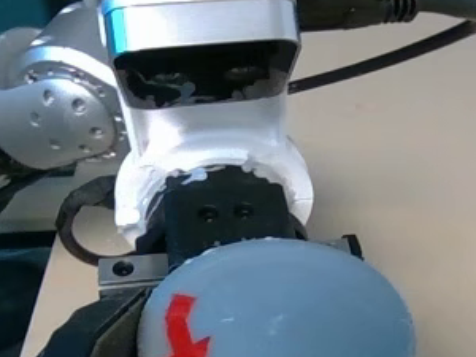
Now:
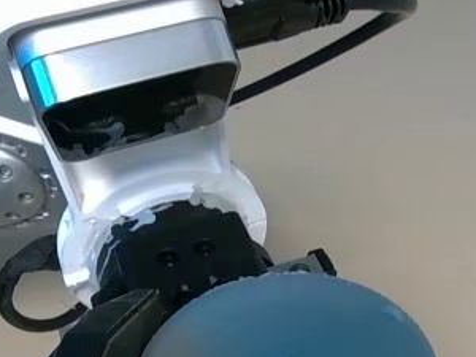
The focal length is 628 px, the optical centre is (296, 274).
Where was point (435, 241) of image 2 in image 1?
out of view
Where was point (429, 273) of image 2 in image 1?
out of view
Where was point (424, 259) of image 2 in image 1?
out of view
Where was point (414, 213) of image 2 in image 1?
out of view
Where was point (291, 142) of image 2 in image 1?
[401, 145]
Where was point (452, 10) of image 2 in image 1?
out of view
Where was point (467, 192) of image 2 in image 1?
out of view
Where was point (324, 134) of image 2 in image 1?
[437, 143]
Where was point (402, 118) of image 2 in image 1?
out of view
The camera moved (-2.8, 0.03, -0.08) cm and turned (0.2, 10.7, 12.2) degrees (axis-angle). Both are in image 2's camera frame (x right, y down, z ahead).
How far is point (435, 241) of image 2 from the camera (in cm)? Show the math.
In image 1: out of view, so can't triangulate
Depth ≈ 40.2 cm
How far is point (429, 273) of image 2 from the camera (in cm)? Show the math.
In image 1: out of view, so can't triangulate
Depth ≈ 38.0 cm
